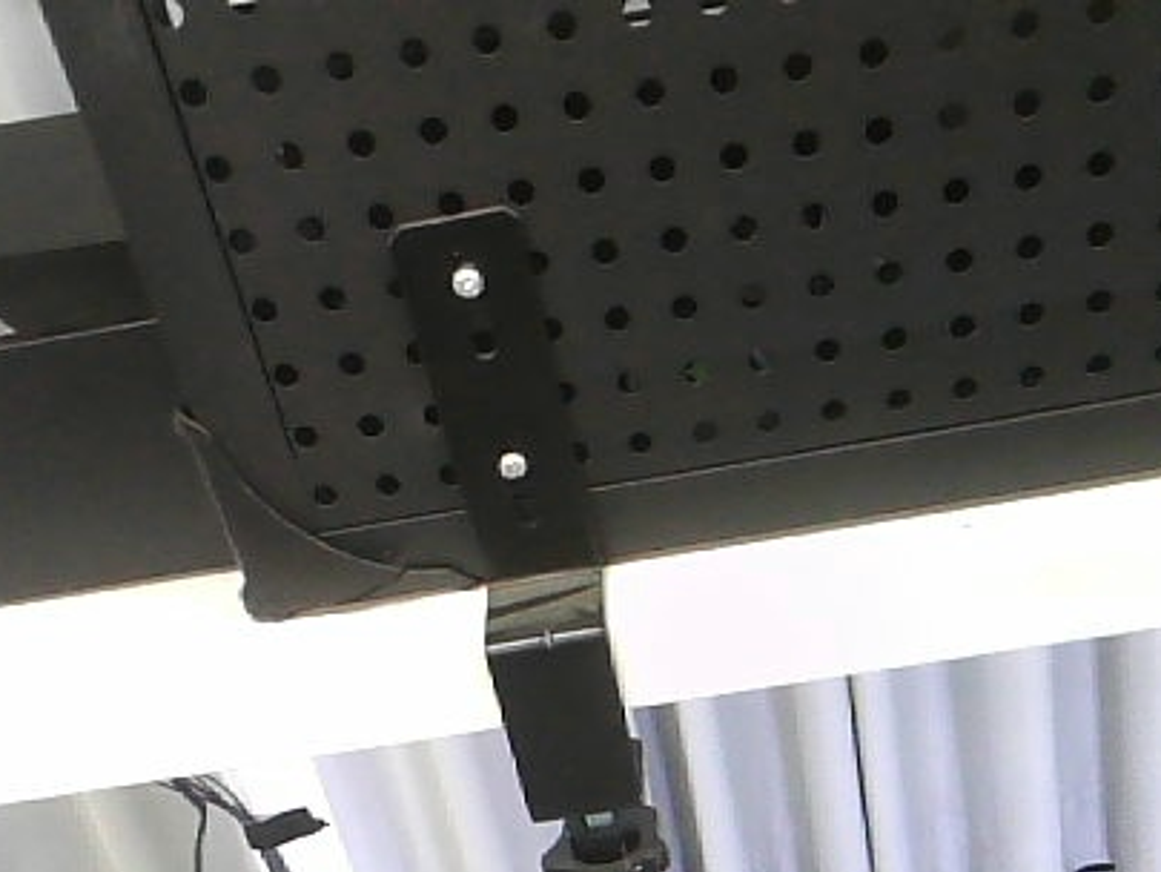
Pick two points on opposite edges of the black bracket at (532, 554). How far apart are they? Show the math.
Actual size: about 2.8 cm
Opposite edges: (492, 564), (598, 539)
Size in the image = sqrt((598 - 492)^2 + (564 - 539)^2) = 109 px
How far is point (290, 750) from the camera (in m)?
0.362
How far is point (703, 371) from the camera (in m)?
0.342
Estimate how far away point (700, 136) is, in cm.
30.9
